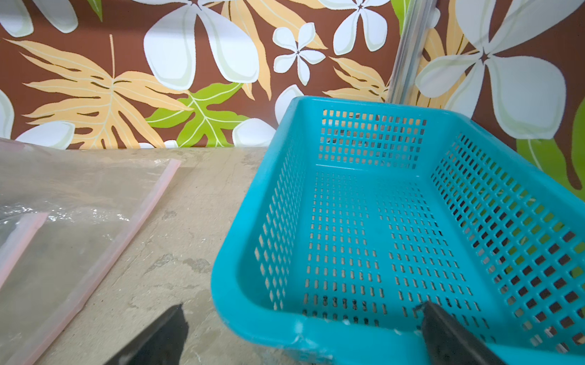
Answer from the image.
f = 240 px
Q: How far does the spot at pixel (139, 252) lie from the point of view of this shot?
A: about 10.2 inches
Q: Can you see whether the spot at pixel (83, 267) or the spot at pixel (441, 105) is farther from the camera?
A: the spot at pixel (441, 105)
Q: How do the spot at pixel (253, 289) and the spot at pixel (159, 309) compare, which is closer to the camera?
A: the spot at pixel (253, 289)
